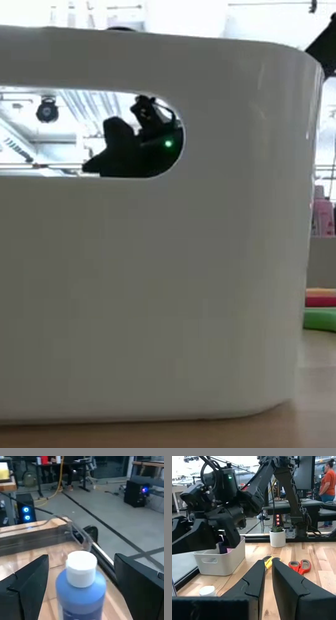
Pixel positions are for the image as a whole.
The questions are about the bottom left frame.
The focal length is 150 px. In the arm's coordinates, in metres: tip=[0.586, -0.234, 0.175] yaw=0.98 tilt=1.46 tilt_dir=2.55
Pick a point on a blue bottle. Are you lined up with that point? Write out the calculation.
Blue bottle: pixel (80, 586)
Going straight down, the gripper lands at: (85, 600)
Error right in the image ≈ -0.003 m
Error up in the image ≈ 0.008 m
Image right, in the arm's axes = (cos(yaw), sin(yaw)) = (cos(0.98), sin(0.98)) = (0.557, 0.830)
Image up, in the arm's axes = (-sin(yaw), cos(yaw)) = (-0.830, 0.557)
Move = error right × image right + error up × image up = -0.003 × (0.557, 0.830) + 0.008 × (-0.830, 0.557) = (-0.008, 0.002) m
New position = tip + move = (0.586, -0.234) + (-0.008, 0.002) = (0.578, -0.232) m
Length of the move = √((-0.008)² + 0.002²) = 0.008 m
Lined up (within 0.02 m)? 0.008 < 0.02, so yes
